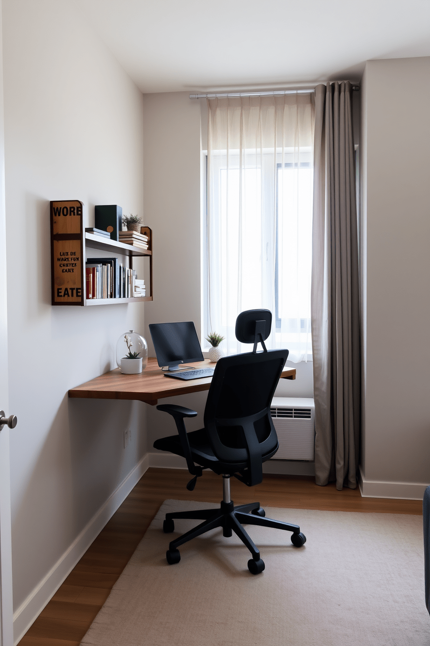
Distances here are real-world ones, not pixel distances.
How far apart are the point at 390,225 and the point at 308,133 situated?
0.94 m

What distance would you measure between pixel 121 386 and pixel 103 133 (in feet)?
4.76

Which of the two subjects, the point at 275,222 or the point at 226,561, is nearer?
the point at 226,561

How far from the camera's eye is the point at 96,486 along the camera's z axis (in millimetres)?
2652

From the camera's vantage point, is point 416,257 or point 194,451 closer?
point 194,451

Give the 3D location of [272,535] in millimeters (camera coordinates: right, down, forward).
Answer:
(314, 1147, 2596)

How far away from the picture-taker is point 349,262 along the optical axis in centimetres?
324

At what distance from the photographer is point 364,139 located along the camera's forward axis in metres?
3.08

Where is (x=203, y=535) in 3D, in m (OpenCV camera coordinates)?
(-0.06, 1.15, 2.58)

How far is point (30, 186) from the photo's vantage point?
6.38ft

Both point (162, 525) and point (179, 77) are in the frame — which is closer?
point (162, 525)

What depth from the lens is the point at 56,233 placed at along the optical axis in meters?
2.11

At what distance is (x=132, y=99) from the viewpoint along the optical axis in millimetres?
3287

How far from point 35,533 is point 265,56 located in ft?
9.53

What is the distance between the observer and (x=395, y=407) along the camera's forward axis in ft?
10.1

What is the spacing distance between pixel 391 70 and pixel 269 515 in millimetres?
2820

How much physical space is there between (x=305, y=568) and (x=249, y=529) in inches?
17.2

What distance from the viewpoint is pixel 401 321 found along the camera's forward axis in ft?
10.0

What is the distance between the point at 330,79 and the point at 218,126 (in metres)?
0.83

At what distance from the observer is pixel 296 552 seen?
2.43 metres

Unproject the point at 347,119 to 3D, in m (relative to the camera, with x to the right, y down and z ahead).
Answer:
(0.89, -1.37, 3.22)
